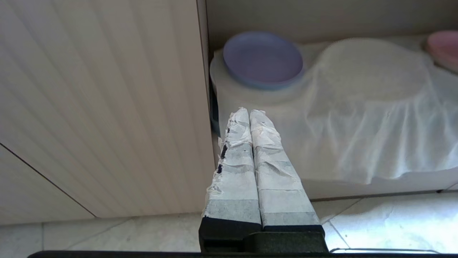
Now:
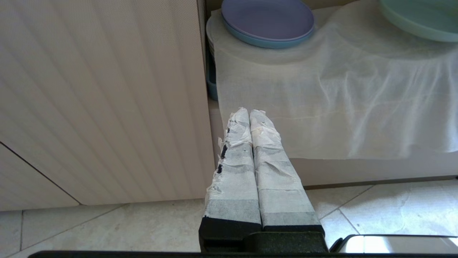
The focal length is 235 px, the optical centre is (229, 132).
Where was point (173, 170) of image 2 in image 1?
[180, 190]
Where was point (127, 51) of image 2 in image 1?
[147, 105]
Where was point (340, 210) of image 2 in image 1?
[330, 222]
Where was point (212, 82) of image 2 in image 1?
[215, 120]
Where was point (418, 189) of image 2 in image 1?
[402, 202]
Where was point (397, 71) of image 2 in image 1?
[373, 111]
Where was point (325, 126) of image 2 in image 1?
[312, 155]
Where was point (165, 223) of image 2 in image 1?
[172, 234]
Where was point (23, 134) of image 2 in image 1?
[54, 164]
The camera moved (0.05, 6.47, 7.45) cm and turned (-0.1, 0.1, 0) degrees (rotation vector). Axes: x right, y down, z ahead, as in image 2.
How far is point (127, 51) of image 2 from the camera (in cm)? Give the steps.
Same point in image 1: (147, 105)
Lens distortion: small
Corrected for the turn = (147, 105) rotated by (0.1, -0.1, 0) degrees = (147, 105)
Parallax in y = 105 - 51 = 54 px
Pixels from centre = 105 - 132 = -27 px
Depth = (focal length * move down - pixels from centre * move ahead) / parallax = (235 * 6.47 - (-27) * 7.45) / 54 = (1520.45 - (-201.15)) / 54 = 1721.6 / 54 = 31.9 cm
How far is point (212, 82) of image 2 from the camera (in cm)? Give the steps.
Same point in image 1: (215, 120)
Lens distortion: small
Corrected for the turn = (215, 120) rotated by (0.1, -0.1, 0) degrees = (215, 120)
Parallax in y = 120 - 82 = 38 px
Pixels from centre = 120 - 132 = -12 px
Depth = (focal length * move down - pixels from centre * move ahead) / parallax = (235 * 6.47 - (-12) * 7.45) / 38 = (1520.45 - (-89.4)) / 38 = 1609.85 / 38 = 42.4 cm
